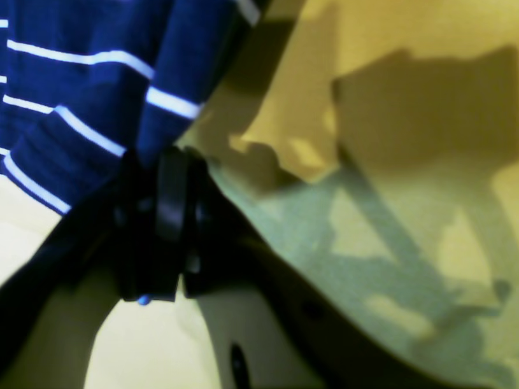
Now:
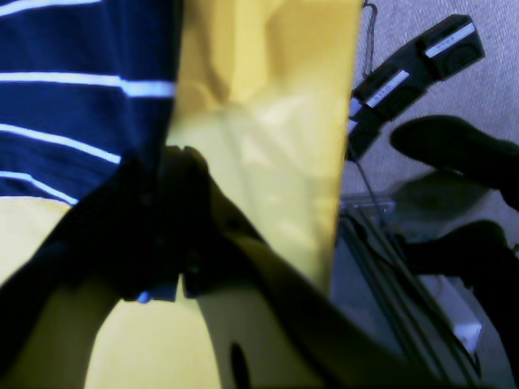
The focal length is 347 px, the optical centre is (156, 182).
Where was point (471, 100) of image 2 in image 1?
out of view
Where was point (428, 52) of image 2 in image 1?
out of view
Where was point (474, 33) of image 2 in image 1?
out of view
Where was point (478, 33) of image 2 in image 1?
out of view
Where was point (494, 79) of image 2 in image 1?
out of view
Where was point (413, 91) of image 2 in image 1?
out of view
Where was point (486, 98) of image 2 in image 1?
out of view
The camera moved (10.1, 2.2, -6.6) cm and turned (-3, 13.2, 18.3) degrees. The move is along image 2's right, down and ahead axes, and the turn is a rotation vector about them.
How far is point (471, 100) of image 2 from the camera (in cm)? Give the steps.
Match in image 1: out of view, so can't triangulate
Depth ≈ 78.6 cm
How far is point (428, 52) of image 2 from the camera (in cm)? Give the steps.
Match in image 1: out of view, so can't triangulate
Depth ≈ 75.2 cm
